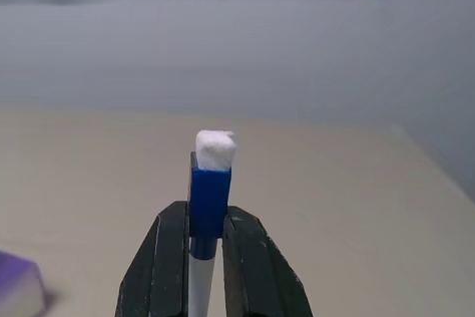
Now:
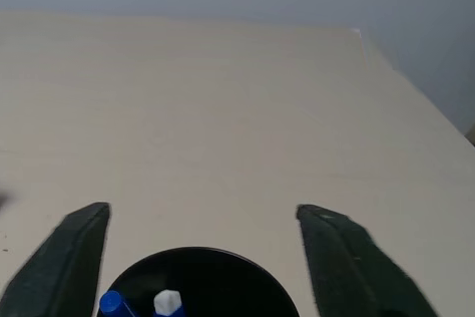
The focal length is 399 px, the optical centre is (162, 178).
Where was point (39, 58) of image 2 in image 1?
[93, 155]
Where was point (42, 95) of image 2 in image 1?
[94, 192]
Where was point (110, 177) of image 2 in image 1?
hidden
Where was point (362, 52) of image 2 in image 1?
[404, 155]
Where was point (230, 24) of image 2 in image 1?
[272, 124]
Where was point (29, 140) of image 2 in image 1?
[80, 238]
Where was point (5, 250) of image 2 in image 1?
out of view
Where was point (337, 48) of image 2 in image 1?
[378, 150]
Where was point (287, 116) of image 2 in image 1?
[329, 222]
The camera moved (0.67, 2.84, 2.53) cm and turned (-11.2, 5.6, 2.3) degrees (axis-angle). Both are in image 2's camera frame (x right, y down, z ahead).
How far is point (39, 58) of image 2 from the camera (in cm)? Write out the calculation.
Match in image 1: (93, 155)
Lens distortion: small
Corrected for the turn = (93, 155) rotated by (11.2, -5.6, -2.3) degrees = (47, 77)
Parallax in y = 77 - 58 = 19 px
Pixels from centre = 77 - 178 = -101 px
Depth = (focal length × move down - pixels from centre × move ahead) / parallax = (399 × 2.84 - (-101) × 2.53) / 19 = (1133.16 - (-255.53)) / 19 = 1388.69 / 19 = 73.1 cm
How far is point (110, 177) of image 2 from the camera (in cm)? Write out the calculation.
Match in image 1: hidden, so can't triangulate
Estimated depth ≈ 43.6 cm
